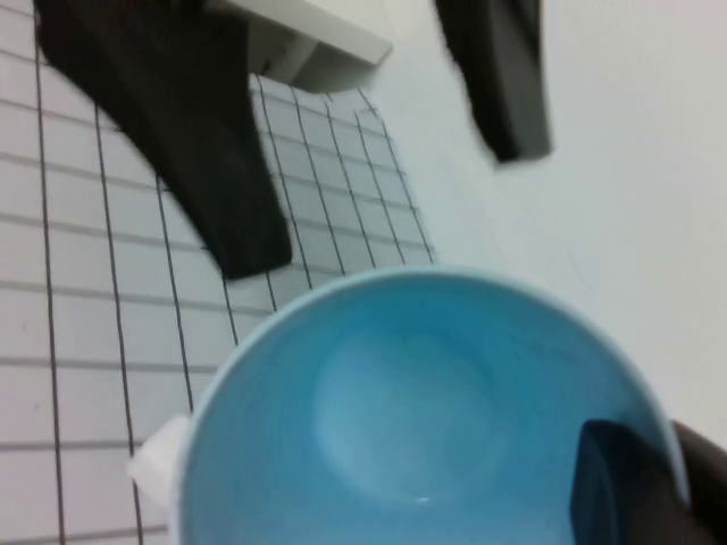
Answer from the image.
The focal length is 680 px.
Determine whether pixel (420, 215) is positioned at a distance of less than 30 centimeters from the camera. no
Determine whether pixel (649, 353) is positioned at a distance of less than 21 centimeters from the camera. no
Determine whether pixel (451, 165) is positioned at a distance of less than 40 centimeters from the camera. no
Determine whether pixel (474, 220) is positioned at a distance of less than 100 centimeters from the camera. yes
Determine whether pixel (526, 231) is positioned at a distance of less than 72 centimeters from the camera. yes
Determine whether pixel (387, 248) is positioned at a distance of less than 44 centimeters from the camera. no
